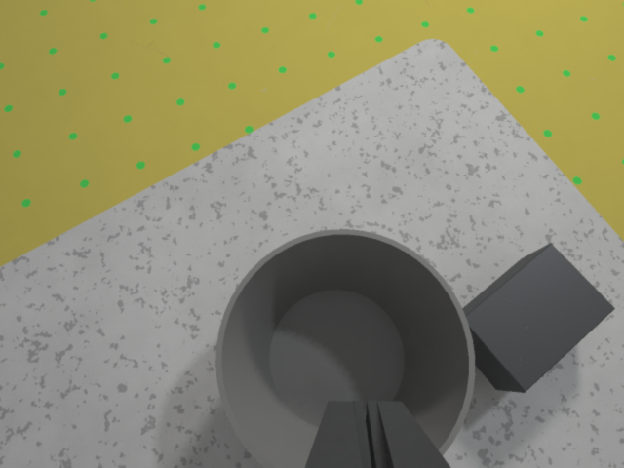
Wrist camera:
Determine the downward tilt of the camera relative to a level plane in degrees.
Approx. 72 deg
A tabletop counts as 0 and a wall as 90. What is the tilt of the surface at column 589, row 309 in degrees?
Approx. 0 deg
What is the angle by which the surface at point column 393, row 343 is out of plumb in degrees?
Approx. 90 deg
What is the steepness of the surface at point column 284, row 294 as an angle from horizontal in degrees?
Approx. 76 deg
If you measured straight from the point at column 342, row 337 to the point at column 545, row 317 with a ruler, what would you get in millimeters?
Approx. 109 millimeters
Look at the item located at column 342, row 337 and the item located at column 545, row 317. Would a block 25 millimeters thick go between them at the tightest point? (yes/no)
No
